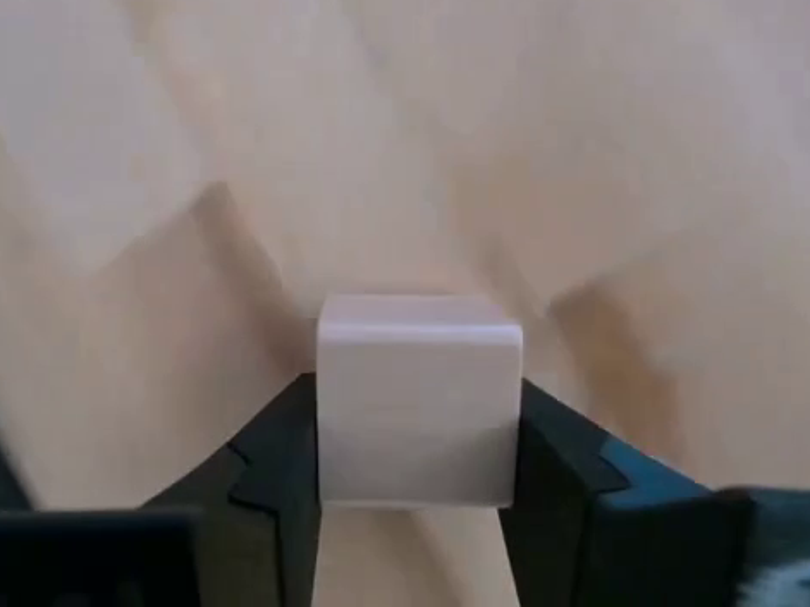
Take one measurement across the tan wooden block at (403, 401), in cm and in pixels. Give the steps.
True size ≈ 2.9 cm
Edges: (319, 401), (518, 401)
Size in the image = 518 - 319 = 199 px
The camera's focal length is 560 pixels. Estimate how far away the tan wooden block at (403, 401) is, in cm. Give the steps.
Distance from the camera = focal length × true size / size in the image = 560 × 2.9 / 199 = 8.2 cm
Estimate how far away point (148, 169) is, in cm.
12.0
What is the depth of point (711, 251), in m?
0.10
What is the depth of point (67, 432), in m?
0.14
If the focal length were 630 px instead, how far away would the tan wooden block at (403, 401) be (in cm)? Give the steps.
Distance from the camera = focal length × true size / size in the image = 630 × 2.9 / 199 = 9.2 cm
